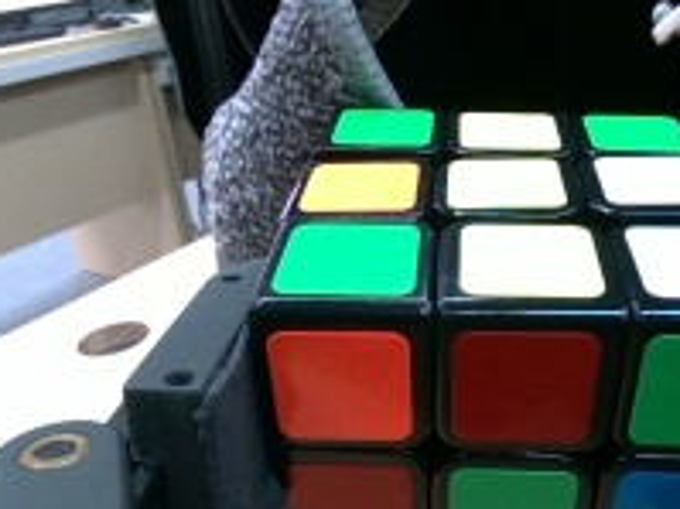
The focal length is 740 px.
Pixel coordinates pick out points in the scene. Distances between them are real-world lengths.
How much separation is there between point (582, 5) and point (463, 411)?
1.230 meters

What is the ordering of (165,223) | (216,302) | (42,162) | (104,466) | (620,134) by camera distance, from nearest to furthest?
(104,466) < (216,302) < (620,134) < (42,162) < (165,223)

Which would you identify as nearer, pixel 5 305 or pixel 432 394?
pixel 432 394

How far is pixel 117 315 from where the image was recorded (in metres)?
0.569

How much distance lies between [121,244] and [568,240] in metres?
2.199

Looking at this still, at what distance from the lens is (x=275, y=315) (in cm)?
8.2

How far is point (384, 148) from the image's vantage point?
119 millimetres

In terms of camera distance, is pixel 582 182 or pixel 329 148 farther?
pixel 329 148

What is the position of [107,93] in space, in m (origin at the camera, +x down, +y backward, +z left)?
(-0.384, -1.891, 0.551)

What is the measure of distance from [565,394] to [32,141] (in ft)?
6.042

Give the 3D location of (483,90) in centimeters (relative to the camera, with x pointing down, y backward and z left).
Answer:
(-29.8, -134.9, -26.4)

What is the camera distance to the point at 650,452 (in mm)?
82

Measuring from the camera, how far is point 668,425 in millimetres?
80

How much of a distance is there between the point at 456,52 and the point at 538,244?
1.334 m

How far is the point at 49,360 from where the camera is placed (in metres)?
0.519

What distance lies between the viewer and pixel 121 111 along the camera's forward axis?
1.931m

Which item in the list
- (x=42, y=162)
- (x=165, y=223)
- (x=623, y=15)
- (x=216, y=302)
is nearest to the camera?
(x=216, y=302)

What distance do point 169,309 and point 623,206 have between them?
0.505 m

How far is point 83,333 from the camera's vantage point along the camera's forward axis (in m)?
0.553

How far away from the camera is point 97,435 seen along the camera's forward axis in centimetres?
7.6

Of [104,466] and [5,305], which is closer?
[104,466]

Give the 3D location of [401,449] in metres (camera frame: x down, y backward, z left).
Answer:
(0.023, -0.087, -0.007)

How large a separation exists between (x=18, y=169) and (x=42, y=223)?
133 millimetres
